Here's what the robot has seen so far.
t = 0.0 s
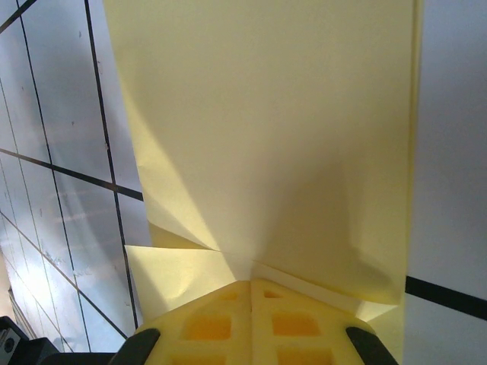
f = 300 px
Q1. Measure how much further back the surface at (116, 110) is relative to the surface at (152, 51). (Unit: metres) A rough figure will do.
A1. 0.03 m

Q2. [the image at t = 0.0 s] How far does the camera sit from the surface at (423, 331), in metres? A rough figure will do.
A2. 0.06 m

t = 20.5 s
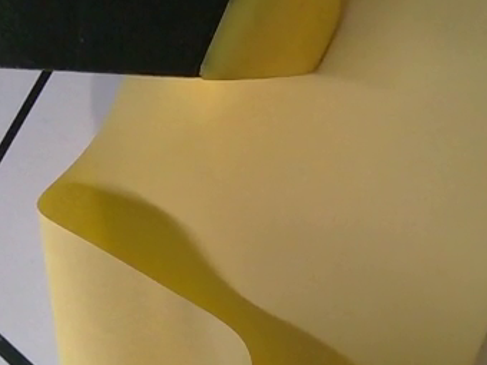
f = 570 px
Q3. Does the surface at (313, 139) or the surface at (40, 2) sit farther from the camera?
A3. the surface at (313, 139)

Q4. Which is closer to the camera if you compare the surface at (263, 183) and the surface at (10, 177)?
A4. the surface at (263, 183)

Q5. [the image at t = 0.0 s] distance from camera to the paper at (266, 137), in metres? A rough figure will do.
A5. 0.08 m

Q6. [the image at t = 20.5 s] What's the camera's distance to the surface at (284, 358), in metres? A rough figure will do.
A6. 0.10 m

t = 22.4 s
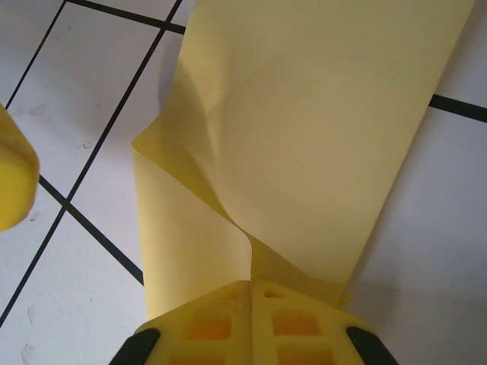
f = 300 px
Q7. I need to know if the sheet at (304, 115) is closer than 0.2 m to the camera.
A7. yep

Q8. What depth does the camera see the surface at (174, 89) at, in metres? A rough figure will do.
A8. 0.13 m

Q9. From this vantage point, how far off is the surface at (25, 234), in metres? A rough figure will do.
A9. 0.16 m

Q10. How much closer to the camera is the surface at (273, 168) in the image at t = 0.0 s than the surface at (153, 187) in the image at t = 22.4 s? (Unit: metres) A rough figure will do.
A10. 0.04 m

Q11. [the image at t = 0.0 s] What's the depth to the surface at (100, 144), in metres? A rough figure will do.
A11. 0.15 m

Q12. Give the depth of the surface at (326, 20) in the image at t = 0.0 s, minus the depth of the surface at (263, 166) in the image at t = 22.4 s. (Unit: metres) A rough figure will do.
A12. -0.04 m

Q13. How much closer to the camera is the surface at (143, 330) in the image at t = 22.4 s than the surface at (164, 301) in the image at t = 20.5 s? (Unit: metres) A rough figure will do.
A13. 0.05 m

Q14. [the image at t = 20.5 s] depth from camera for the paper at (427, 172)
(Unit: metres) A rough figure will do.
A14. 0.10 m

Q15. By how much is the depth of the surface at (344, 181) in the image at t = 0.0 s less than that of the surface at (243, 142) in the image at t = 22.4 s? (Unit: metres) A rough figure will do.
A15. 0.04 m

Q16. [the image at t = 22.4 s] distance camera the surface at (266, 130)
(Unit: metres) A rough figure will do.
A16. 0.11 m

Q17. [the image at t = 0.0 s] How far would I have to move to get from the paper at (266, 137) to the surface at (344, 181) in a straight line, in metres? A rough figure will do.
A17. 0.02 m

